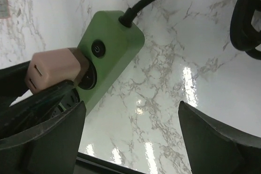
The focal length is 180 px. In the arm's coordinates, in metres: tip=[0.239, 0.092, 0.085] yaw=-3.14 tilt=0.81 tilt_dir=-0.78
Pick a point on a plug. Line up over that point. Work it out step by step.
Plug: pixel (55, 68)
Spot straight below the gripper: (172, 81)
Gap right in the image ~ -0.054 m
Gap up in the image ~ 0.030 m
Image right, in the arm's axes = (cos(yaw), sin(yaw)) = (cos(-3.14), sin(-3.14)) = (-1.000, -0.002)
Image up, in the arm's axes = (-sin(yaw), cos(yaw)) = (0.002, -1.000)
Move = gap right * image right + gap up * image up = -0.054 * (-1.000, -0.002) + 0.030 * (0.002, -1.000) = (0.054, -0.030) m
Goal = tip + move = (0.239, 0.092) + (0.054, -0.030) = (0.293, 0.062) m
Distance to move = sqrt(0.054**2 + (-0.030)**2) = 0.062 m
Lined up already (within 0.02 m)? 0.062 >= 0.02, so no
